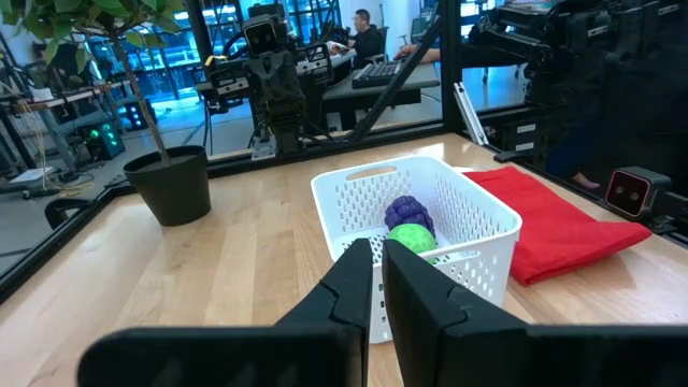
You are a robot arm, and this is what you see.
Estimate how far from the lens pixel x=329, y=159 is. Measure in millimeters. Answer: I'd say 722 mm.
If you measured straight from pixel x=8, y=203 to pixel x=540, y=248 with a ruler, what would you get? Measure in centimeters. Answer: Roughly 478.2 cm in a straight line.
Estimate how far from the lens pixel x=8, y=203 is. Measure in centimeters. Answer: Pixel x=8, y=203 sits about 347.9 cm away.
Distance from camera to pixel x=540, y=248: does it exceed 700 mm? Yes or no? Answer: No
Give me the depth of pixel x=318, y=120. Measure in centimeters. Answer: The depth is 103.0 cm.
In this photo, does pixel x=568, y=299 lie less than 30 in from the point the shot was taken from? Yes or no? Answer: Yes
